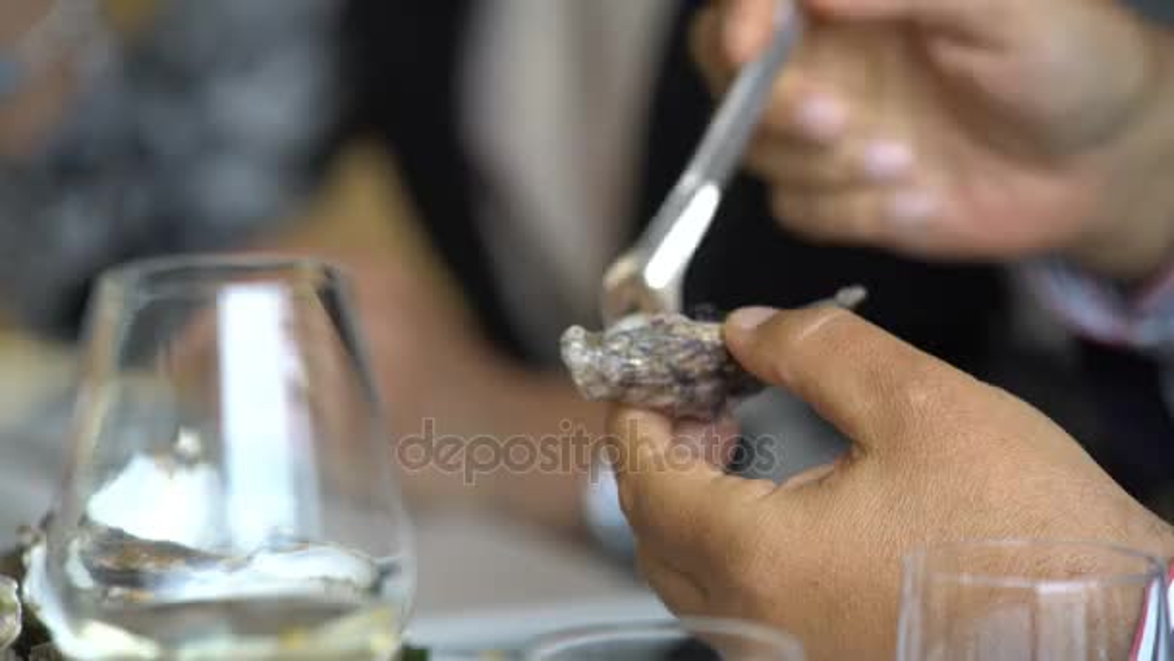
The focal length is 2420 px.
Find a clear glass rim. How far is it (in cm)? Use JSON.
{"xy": [1028, 580], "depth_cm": 55.1}
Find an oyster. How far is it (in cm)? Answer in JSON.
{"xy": [667, 364], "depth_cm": 71.3}
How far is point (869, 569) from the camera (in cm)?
64.4
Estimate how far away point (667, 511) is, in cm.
68.9
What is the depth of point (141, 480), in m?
0.616
